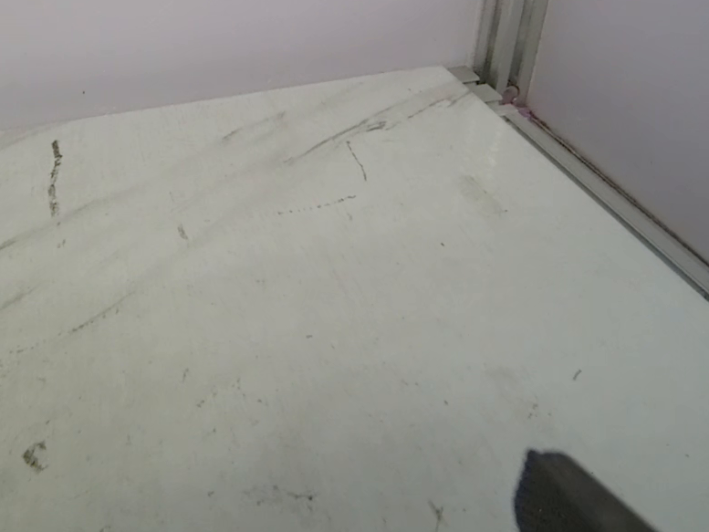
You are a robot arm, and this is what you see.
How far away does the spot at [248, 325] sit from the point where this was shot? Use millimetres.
271 millimetres

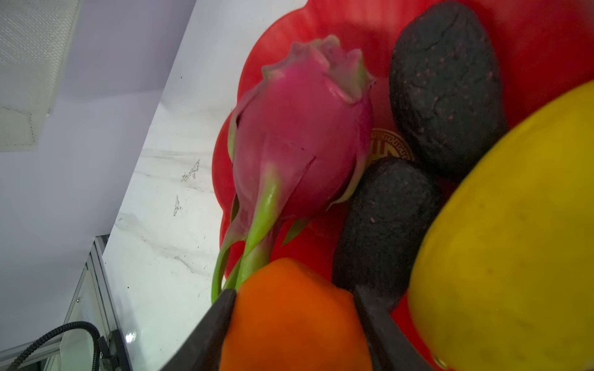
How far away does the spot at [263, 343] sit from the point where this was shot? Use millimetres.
74 millimetres

